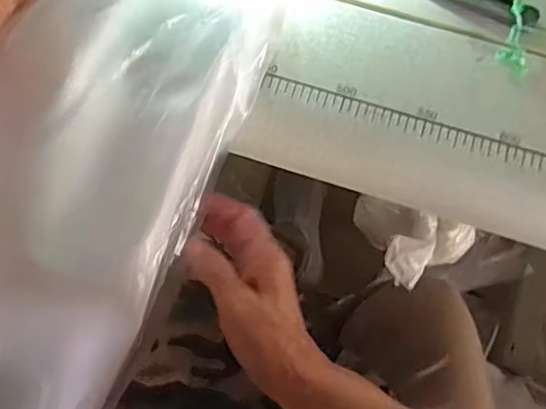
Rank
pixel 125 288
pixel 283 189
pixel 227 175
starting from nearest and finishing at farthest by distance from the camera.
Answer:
pixel 125 288
pixel 283 189
pixel 227 175

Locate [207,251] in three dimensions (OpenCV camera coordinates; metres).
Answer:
(-0.042, 0.030, 0.352)

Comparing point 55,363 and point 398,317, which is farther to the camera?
point 398,317

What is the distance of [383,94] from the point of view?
0.352 metres

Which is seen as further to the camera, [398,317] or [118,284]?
[398,317]

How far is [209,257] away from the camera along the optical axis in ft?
1.150

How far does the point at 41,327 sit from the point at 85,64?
0.156m

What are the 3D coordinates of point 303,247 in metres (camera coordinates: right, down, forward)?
(0.042, 0.063, 0.824)

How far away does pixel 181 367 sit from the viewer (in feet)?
1.538

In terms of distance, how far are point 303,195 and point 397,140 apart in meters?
0.518

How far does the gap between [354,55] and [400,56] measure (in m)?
0.028

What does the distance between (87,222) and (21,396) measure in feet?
0.371

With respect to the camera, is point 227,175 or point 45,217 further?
point 227,175

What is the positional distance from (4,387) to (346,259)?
665mm

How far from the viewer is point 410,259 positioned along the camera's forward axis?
1.696 ft

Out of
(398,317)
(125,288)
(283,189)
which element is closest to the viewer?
(125,288)

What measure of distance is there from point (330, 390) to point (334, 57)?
0.660ft

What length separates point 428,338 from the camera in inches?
20.85

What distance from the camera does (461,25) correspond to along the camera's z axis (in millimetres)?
366

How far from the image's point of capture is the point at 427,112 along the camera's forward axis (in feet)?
1.144

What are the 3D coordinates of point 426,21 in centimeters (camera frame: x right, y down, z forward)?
(9.4, -11.3, 36.7)

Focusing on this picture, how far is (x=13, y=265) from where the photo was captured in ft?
1.020

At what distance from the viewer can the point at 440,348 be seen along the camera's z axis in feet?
1.709
